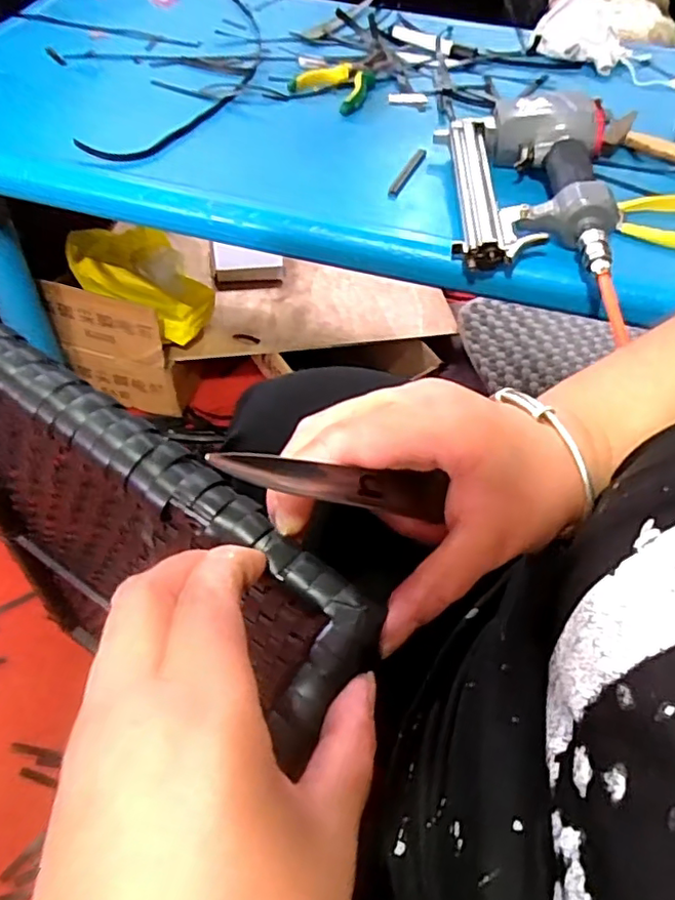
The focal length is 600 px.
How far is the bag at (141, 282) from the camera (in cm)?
93.7
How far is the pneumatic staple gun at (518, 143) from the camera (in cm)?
57.0
